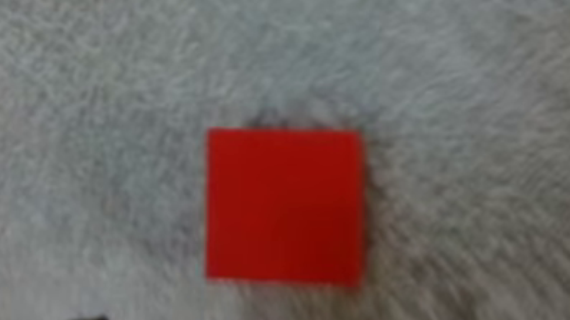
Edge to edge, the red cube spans 41 mm.
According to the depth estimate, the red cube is 226 mm from the camera.
